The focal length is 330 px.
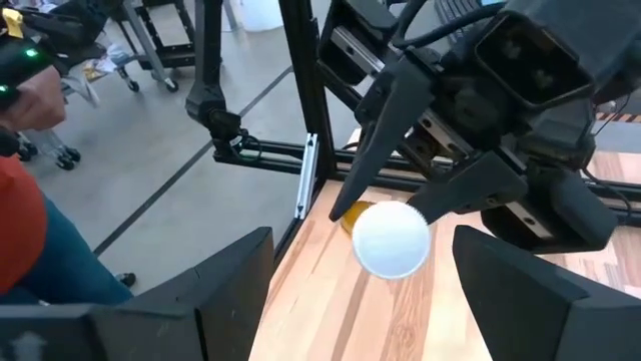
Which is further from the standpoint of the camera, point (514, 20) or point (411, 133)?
point (411, 133)

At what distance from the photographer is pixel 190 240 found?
1613 mm

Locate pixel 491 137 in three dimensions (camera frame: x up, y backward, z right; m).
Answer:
(0.023, -0.170, 0.086)

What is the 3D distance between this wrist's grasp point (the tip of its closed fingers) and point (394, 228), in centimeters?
1.4

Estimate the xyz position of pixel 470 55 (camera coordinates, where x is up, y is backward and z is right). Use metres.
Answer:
(0.061, -0.157, 0.070)

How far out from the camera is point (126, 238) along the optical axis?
168.0 centimetres

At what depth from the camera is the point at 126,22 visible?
2.598 m

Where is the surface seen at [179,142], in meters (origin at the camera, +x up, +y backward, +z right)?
(0.278, -2.295, -1.035)

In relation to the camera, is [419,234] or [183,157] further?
[183,157]

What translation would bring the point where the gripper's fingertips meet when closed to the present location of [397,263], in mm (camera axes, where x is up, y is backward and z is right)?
(-9, -2, 14)

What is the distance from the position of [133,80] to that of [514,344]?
12.043 ft

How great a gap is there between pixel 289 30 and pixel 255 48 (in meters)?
3.412

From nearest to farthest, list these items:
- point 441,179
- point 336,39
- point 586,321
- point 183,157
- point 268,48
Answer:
point 586,321 < point 441,179 < point 336,39 < point 183,157 < point 268,48

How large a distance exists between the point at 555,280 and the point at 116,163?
2.592m

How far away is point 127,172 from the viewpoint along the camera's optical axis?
6.903 feet

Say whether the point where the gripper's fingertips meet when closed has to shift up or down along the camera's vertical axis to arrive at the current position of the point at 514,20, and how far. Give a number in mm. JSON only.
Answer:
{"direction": "up", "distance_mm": 83}

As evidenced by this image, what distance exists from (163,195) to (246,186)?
1.640ft

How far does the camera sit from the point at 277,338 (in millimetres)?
431

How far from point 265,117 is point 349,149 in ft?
6.237

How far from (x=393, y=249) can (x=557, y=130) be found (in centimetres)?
11.9

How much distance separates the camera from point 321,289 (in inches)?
18.70

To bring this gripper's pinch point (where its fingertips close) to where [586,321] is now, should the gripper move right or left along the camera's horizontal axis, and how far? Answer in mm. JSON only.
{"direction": "right", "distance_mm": 33}

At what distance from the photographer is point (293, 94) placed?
2.643 meters

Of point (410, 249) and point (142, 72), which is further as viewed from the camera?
point (142, 72)

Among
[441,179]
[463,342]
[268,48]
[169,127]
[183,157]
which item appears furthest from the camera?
[268,48]

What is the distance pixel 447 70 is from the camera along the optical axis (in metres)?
0.167

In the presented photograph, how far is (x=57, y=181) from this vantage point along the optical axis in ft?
7.052
